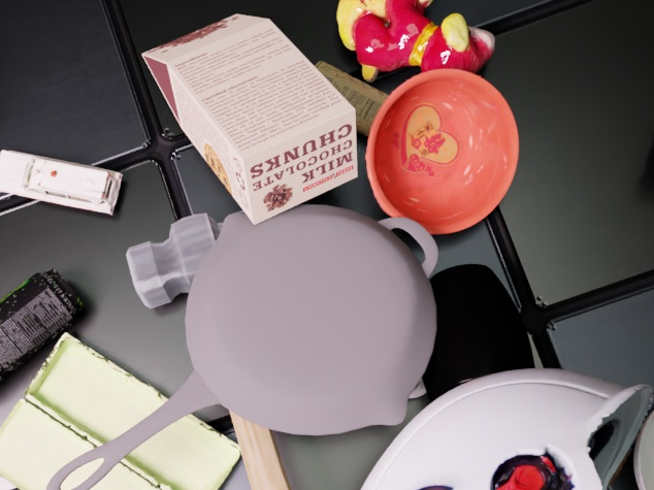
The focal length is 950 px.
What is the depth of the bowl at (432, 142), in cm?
77.5
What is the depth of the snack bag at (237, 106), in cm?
77.9
